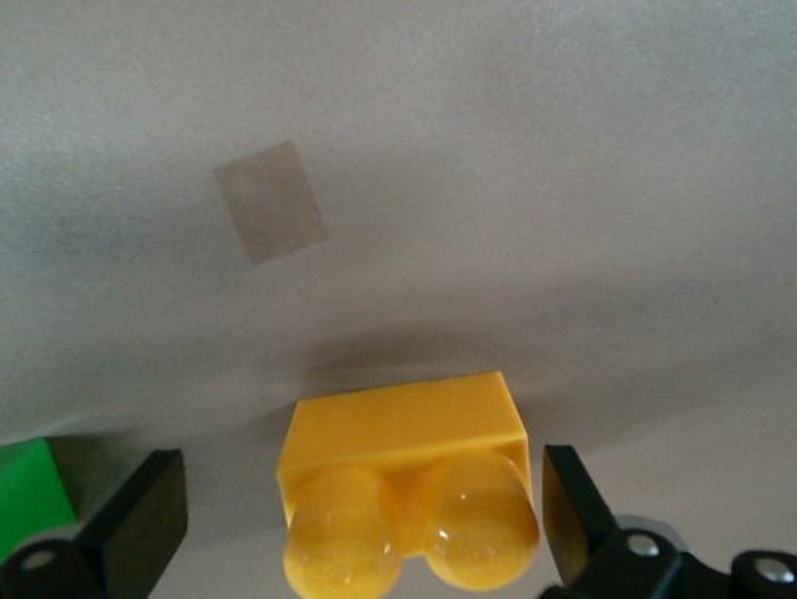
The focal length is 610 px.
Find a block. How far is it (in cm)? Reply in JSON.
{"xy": [394, 473], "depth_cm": 15.2}
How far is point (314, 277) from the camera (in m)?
0.179
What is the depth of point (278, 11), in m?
0.165
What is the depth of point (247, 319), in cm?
18.0
